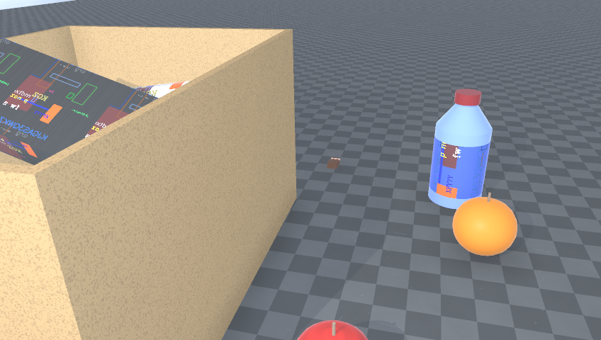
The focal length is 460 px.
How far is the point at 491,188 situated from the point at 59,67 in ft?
1.78

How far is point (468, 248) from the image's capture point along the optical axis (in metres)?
0.49

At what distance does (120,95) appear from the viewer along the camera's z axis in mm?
408

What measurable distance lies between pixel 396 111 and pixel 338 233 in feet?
1.60

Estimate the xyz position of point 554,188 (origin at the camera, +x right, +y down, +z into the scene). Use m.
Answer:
(0.349, 0.026, 0.636)

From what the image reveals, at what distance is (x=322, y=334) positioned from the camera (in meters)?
0.32

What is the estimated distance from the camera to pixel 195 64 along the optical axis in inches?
22.54

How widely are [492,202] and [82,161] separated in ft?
1.34

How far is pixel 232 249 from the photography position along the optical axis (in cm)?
40.2

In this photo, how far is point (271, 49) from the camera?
0.46 m

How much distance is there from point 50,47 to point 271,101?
29.9cm

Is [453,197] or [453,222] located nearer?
[453,222]

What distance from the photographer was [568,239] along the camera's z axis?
0.52 m

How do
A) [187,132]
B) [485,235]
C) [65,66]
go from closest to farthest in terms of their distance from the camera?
[187,132], [65,66], [485,235]

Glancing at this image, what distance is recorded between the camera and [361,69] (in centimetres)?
131.9

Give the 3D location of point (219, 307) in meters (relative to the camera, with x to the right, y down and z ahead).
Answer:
(-0.067, 0.114, 0.384)

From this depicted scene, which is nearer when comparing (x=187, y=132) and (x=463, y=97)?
(x=187, y=132)

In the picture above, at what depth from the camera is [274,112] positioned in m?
0.49

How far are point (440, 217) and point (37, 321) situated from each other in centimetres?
46.2

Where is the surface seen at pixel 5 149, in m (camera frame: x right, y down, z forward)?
(-0.256, -0.018, 0.402)

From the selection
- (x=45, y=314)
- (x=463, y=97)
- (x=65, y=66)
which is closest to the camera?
(x=45, y=314)

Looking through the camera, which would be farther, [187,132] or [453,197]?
[453,197]

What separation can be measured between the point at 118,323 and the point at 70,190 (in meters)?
0.08
